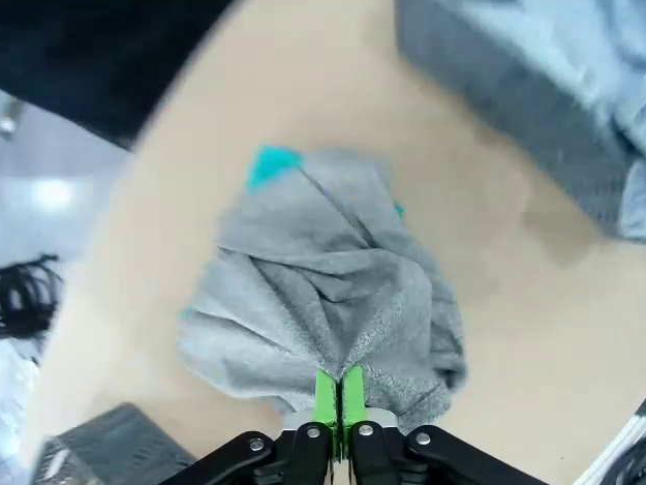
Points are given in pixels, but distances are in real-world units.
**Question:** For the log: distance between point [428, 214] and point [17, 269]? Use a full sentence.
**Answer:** From point [428, 214] to point [17, 269] it is 183.3 cm.

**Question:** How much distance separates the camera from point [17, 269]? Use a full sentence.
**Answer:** The distance between the lens and point [17, 269] is 132.9 cm.

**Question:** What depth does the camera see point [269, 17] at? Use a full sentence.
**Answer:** The camera is separated from point [269, 17] by 30.0 cm.

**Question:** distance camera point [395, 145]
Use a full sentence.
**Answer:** Point [395, 145] is at a depth of 30.0 cm.

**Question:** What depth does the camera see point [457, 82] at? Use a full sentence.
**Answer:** Relative to the camera, point [457, 82] sits at a depth of 25.8 cm.

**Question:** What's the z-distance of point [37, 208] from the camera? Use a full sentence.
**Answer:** Measured from the camera, point [37, 208] is 134.8 cm away.

